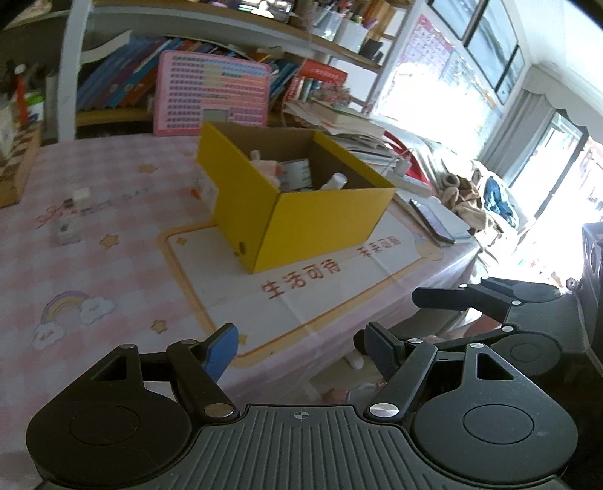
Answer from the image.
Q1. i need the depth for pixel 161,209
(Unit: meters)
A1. 0.372

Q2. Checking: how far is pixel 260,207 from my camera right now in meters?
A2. 0.298

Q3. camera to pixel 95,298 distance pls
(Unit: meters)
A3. 0.235

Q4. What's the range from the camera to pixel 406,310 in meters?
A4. 0.462

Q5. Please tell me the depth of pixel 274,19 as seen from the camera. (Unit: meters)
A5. 0.518

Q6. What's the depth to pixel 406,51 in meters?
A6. 1.127

